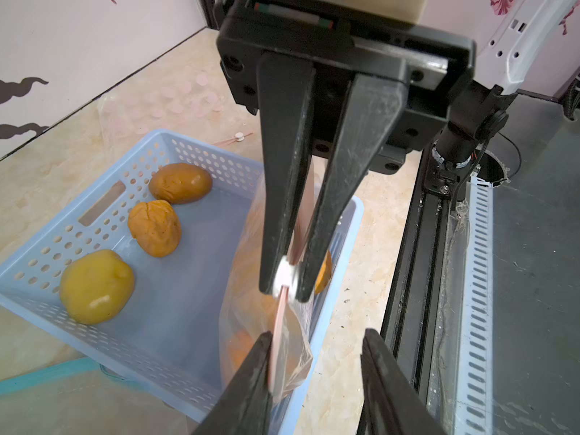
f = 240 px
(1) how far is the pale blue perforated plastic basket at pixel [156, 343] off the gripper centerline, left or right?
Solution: left: 189 mm
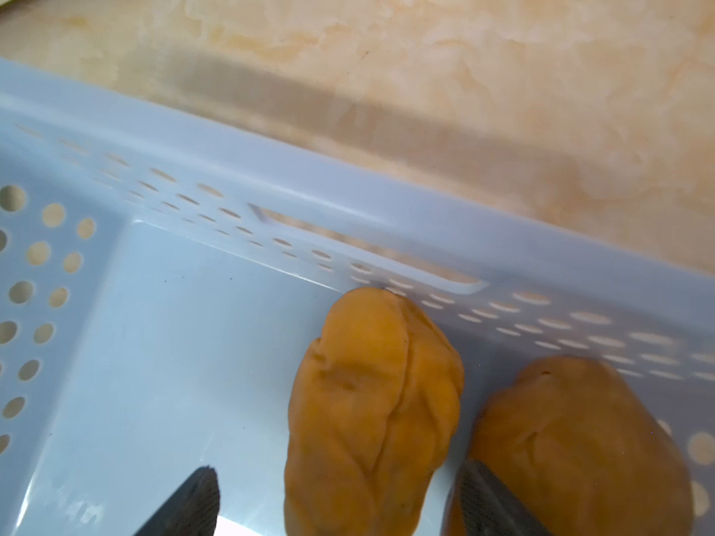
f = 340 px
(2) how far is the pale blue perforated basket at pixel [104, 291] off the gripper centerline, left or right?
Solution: left: 109 mm
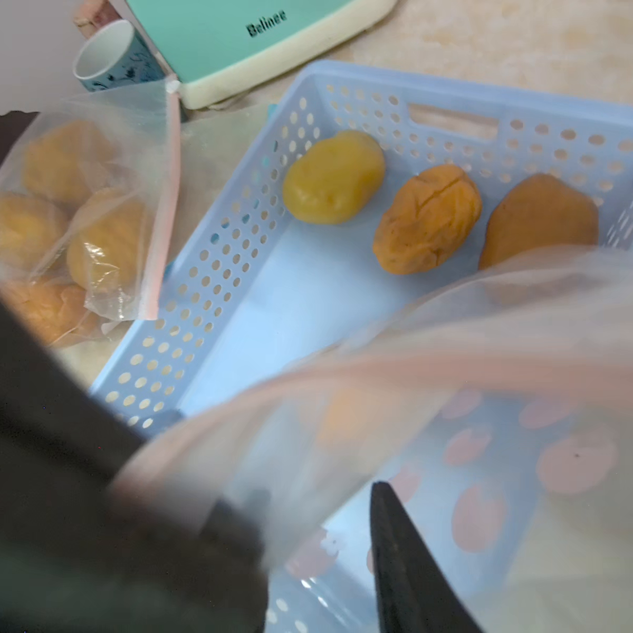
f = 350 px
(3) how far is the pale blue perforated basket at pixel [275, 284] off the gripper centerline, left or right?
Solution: left: 44 mm
